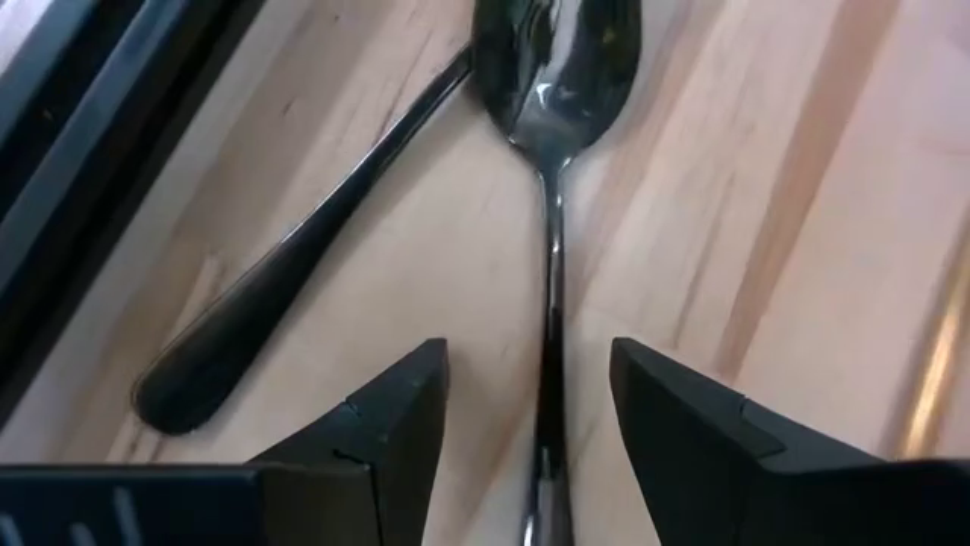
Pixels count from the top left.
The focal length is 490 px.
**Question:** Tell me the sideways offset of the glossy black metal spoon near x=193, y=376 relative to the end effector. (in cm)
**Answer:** About 6.8 centimetres left.

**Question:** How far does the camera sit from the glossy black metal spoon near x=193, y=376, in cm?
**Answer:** Depth: 9.6 centimetres.

